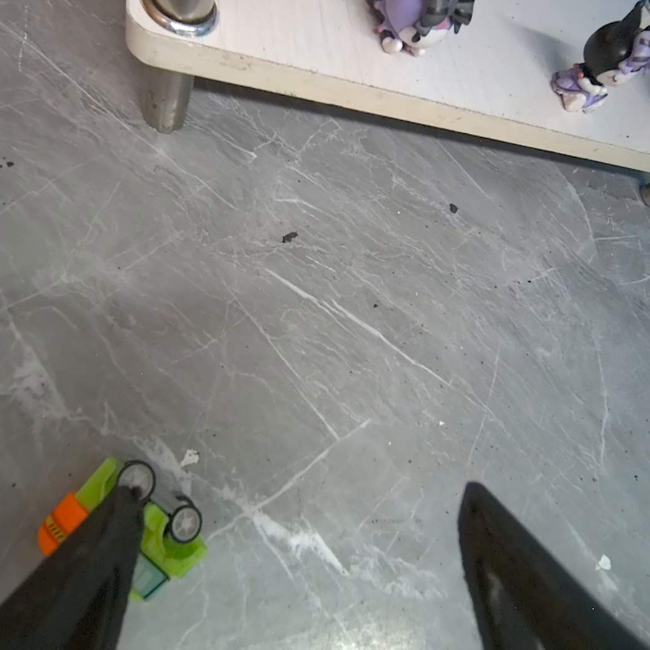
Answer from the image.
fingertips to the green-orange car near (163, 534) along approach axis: 1in
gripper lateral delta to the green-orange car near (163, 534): 2in left
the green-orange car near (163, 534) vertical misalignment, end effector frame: 2in down
